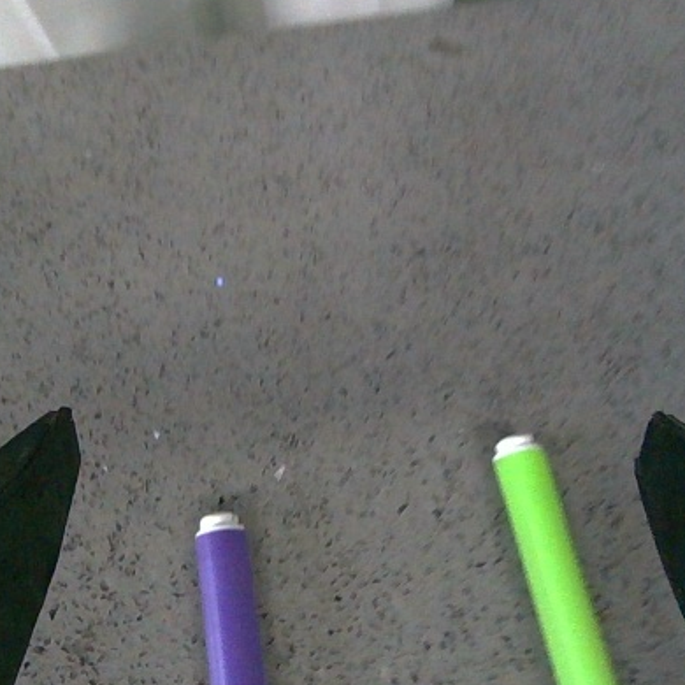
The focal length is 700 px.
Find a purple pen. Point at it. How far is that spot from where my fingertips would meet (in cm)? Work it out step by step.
Where the fingertips would meet: at (351, 440), depth ~ 10.2 cm
Purple pen: at (237, 677), depth ~ 19.4 cm
Forward = object depth - fingertip depth = 19.4 - 10.2 = 9.2 cm
Right of the fingertips ~ -2.3 cm
Down from the fingertips ~ 8.6 cm
Distance = sqrt(forward**2 + right**2 + down**2) = sqrt(9.2**2 + (-2.3)**2 + 8.6**2) = 12.8 cm
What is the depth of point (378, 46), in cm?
32.0
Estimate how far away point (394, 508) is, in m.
0.22
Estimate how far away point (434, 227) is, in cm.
27.2
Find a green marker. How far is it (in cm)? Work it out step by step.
Position in the image: (576, 652)
Edges: (528, 581), (578, 566)
Apparent span = sqrt((578 - 528)**2 + (581 - 566)**2) = 52 px
Real span ~ 1.5 cm
Depth = focal length * real span / apparent span = 700 * 1.5 / 52 = 20.2 cm
